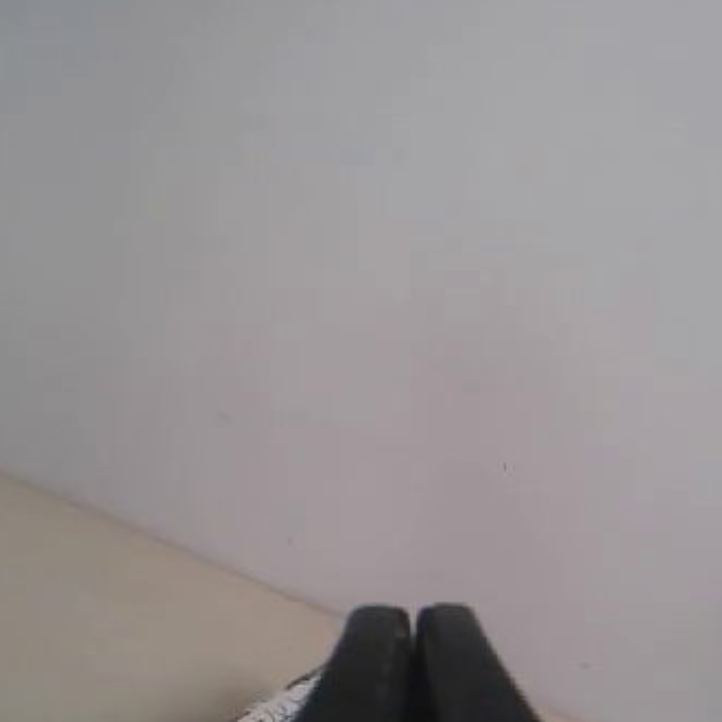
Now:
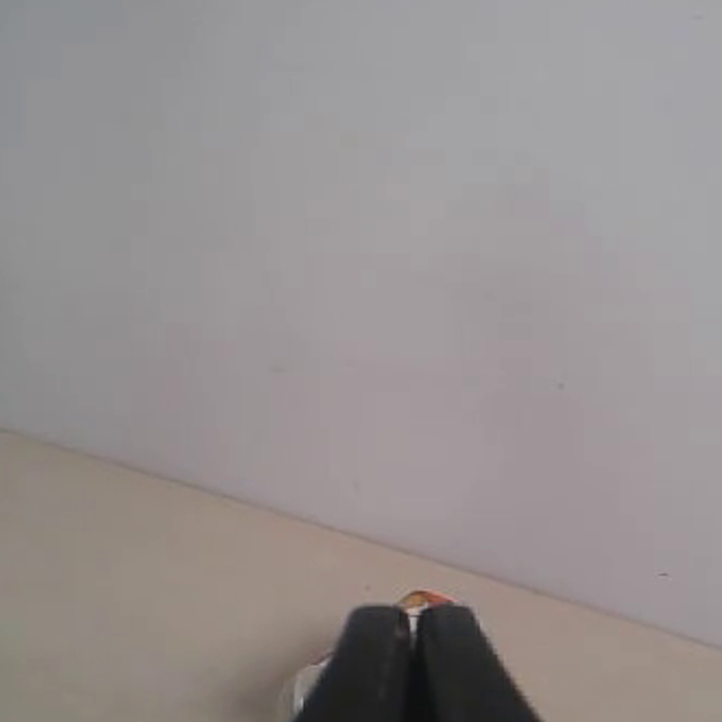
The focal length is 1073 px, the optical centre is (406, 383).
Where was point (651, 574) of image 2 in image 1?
[572, 662]
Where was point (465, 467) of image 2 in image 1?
[402, 536]
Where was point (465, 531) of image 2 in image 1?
[394, 599]
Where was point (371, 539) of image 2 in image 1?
[299, 598]
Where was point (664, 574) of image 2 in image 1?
[585, 663]
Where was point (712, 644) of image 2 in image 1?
out of view
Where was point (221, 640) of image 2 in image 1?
[136, 686]
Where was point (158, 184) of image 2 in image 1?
[129, 220]
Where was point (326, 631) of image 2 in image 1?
[244, 687]
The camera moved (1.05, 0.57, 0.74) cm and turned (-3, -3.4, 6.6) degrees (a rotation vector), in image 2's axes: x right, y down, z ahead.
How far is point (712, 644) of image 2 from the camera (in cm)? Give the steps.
Match in image 1: out of view, so can't triangulate
Estimated depth ≈ 75.9 cm
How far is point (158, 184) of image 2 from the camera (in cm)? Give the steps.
Match in image 1: (129, 220)
Lens distortion: small
Without the rotation = (129, 220) rotated by (3, 3.4, -6.6) degrees = (174, 194)
Shift in x = 174 - 158 = 16 px
Pixels from centre = 174 - 406 = -232 px
Depth = (focal length × move right - pixels from centre × move ahead) / shift = (1073 × 1.05 - (-232) × 0.74) / 16 = (1126.65 - (-171.68)) / 16 = 1298.33 / 16 = 81.1 cm
